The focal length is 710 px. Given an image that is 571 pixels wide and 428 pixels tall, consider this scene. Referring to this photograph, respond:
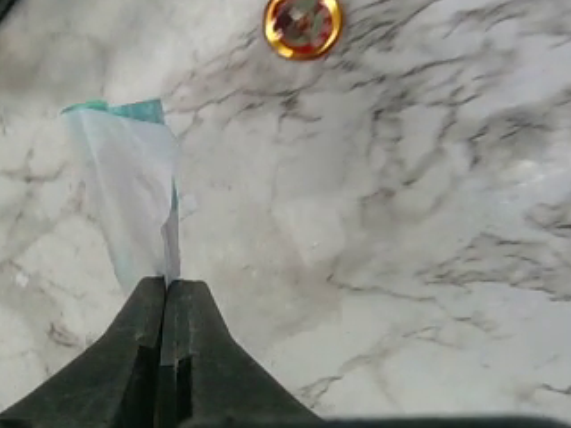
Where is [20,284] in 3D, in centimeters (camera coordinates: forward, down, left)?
(28.2, 2.9, 11.0)

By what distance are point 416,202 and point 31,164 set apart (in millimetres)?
146

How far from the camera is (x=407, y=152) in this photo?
9.65 inches

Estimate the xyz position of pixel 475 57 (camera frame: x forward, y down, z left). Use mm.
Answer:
(234, -50, -61)

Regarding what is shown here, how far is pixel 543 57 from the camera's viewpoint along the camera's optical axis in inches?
9.08

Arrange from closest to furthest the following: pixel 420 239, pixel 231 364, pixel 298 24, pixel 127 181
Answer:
pixel 231 364 < pixel 127 181 < pixel 298 24 < pixel 420 239

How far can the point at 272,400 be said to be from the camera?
8.4cm

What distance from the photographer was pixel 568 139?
9.32 inches

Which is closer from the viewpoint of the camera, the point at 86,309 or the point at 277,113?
the point at 277,113

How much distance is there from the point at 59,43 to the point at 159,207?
0.125 metres

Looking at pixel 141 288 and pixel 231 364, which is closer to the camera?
pixel 231 364

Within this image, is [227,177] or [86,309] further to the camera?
[86,309]

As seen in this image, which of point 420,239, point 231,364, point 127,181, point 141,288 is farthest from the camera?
point 420,239

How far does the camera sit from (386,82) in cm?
24.0

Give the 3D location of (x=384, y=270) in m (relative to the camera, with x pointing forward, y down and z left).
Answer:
(0.258, 0.020, -0.035)

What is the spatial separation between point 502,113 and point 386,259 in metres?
0.063

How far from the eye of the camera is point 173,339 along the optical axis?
106 millimetres

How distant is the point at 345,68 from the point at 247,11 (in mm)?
39

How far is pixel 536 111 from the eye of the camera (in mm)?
236

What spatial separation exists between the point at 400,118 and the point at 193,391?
0.173 m

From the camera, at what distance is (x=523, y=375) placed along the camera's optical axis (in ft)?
0.859

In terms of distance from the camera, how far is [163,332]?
11.0cm

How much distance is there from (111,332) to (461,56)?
16.6 centimetres
